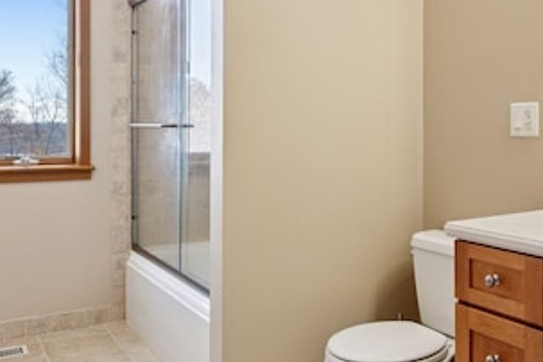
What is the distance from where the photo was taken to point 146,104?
336 cm

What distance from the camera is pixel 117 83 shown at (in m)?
3.47

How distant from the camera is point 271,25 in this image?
2.13 metres

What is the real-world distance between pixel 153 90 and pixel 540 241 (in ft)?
7.75

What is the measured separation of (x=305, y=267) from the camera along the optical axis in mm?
2274

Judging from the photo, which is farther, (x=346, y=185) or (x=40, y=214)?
(x=40, y=214)

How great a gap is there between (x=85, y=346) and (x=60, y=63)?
150 centimetres

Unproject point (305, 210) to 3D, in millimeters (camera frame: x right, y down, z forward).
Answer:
(132, 106, 2261)

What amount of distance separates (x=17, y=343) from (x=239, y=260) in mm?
1712

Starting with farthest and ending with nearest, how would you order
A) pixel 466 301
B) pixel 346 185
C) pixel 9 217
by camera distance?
pixel 9 217
pixel 346 185
pixel 466 301

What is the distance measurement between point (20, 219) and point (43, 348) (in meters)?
0.66

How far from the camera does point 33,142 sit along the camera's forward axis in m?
3.42

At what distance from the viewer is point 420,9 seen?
2.42m

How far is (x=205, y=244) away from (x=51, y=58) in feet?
4.96

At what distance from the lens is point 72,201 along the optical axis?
135 inches

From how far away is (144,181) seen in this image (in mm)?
3461

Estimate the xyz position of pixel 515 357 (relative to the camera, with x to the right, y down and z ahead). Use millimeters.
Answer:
(592, 426, 1453)

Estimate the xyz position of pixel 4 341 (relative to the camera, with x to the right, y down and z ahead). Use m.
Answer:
(-1.33, 0.80, 3.30)

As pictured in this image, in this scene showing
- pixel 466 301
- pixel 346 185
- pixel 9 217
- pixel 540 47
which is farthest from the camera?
pixel 9 217

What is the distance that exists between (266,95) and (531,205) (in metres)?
0.99

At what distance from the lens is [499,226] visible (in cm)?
154

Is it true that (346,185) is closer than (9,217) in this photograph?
Yes

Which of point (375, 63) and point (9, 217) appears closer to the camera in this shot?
point (375, 63)
